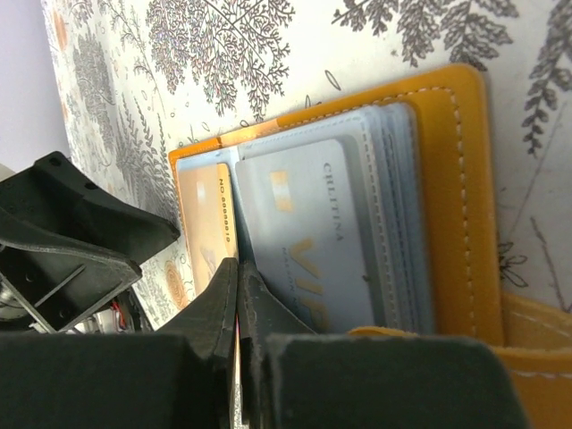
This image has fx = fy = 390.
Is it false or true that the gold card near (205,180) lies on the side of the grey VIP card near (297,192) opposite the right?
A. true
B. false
A

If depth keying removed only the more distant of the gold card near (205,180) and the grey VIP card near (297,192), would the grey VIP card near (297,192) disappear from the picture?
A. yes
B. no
B

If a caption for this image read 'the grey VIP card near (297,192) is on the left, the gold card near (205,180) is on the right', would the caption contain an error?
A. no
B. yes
B

